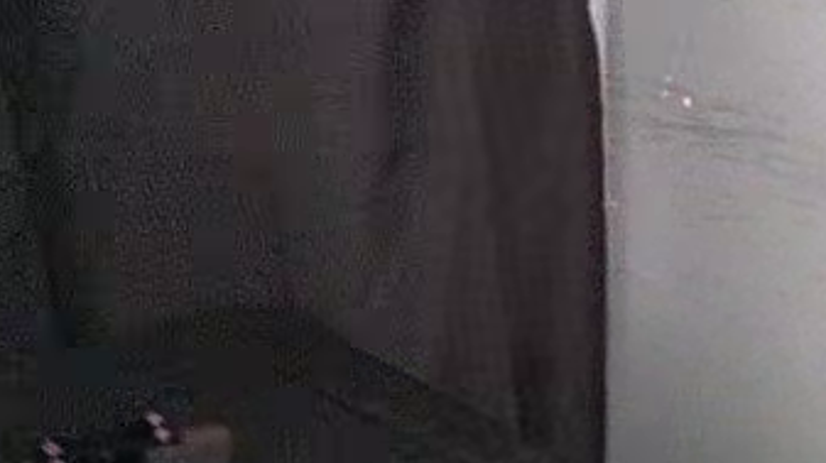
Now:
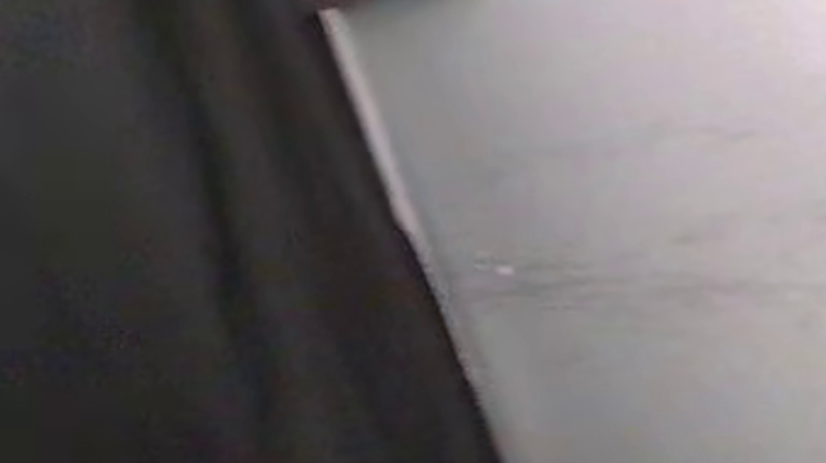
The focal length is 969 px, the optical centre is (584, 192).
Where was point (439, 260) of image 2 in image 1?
[614, 75]
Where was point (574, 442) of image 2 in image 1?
[693, 305]
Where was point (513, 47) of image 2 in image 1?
out of view
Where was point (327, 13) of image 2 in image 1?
out of view
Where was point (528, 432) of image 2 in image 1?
[644, 281]
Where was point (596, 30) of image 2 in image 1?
out of view
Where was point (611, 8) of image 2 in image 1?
out of view
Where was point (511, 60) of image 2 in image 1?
out of view
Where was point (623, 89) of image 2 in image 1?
out of view
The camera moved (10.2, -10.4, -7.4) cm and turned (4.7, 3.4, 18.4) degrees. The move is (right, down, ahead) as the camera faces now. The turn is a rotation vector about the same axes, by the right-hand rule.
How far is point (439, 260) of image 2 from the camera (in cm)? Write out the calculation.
Match in image 1: (614, 75)
Lens distortion: small
Corrected for the turn = (614, 75) rotated by (-4.7, -3.4, -18.4) degrees = (532, 159)
Parallax in y = 159 - 260 = -101 px
Pixels from centre = 159 - 192 = -33 px
Depth = (focal length · move down - pixels from centre · move ahead) / parallax = (969 · (-10.4) - (-33) · (-7.4)) / (-101) = (-10077.6 - 244.2) / (-101) = -10321.8 / (-101) = 102.2 cm
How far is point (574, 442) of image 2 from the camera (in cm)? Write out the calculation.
Match in image 1: (693, 305)
Lens distortion: small
Corrected for the turn = (693, 305) rotated by (-4.7, -3.4, -18.4) degrees = (680, 353)
Parallax in x = 680 - 574 = 106 px
Pixels from centre = 680 - 584 = 96 px
Depth = (focal length · move right - pixels from centre · move ahead) / parallax = (969 · 10.2 - 96 · (-7.4)) / 106 = (9883.8 - (-710.4)) / 106 = 10594.2 / 106 = 99.9 cm
